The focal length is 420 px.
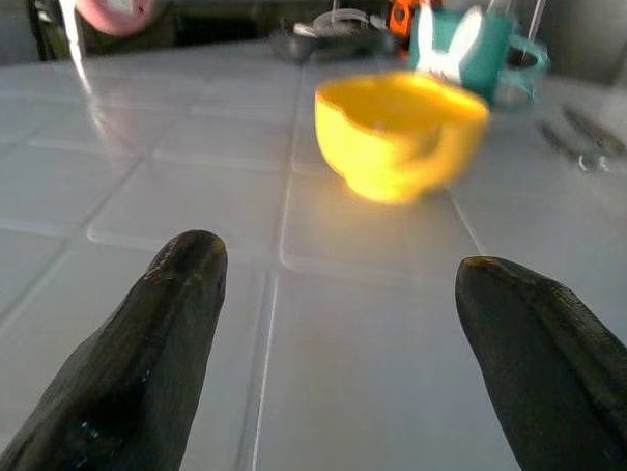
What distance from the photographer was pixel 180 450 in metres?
0.074

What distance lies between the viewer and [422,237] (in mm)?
239

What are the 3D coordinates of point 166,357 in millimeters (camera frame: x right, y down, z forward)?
(-22, 19, 64)

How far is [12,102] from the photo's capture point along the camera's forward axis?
0.420 meters

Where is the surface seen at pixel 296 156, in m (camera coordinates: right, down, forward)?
(-0.013, -0.061, 0.324)

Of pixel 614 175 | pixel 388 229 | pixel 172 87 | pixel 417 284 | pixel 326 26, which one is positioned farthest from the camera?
pixel 326 26

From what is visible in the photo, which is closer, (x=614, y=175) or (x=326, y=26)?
(x=614, y=175)

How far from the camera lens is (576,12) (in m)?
0.841

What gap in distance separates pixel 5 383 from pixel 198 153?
212mm

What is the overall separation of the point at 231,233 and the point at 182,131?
171 mm

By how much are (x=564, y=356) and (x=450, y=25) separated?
312 mm

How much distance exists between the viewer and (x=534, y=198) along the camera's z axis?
0.928 ft

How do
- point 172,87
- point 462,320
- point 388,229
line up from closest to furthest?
point 462,320 < point 388,229 < point 172,87

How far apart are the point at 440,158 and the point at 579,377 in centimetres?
18.2

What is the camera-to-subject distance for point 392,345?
172 millimetres

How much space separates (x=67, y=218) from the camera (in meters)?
0.244

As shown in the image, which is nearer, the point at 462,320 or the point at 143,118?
the point at 462,320

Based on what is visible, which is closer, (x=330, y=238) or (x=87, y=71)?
(x=330, y=238)

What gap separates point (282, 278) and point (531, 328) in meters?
0.142

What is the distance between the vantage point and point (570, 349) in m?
0.065

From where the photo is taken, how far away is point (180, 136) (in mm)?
354

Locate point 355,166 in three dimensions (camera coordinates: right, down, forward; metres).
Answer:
(0.023, -0.038, 0.233)

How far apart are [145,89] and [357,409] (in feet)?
1.446
